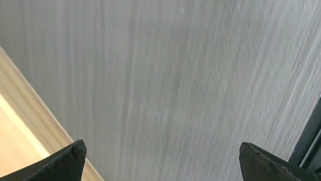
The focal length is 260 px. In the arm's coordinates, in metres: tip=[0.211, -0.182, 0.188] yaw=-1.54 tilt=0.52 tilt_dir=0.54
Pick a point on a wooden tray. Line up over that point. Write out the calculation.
Wooden tray: pixel (1, 152)
Going straight down, the gripper lands at: (206, 69)
Error right in the picture ≈ -0.357 m
Error up in the picture ≈ -0.173 m
Picture right, in the arm's axes = (cos(yaw), sin(yaw)) = (cos(-1.54), sin(-1.54)) = (0.031, -1.000)
Picture up, in the arm's axes = (-sin(yaw), cos(yaw)) = (1.000, 0.031)
Move = error right × picture right + error up × picture up = -0.357 × (0.031, -1.000) + (-0.173) × (1.000, 0.031) = (-0.184, 0.352) m
Target = tip + move = (0.211, -0.182) + (-0.184, 0.352) = (0.027, 0.170) m
Distance to move = √((-0.184)² + 0.352²) = 0.397 m
Lined up before the move (within 0.02 m)? 0.397 ≥ 0.02, so no
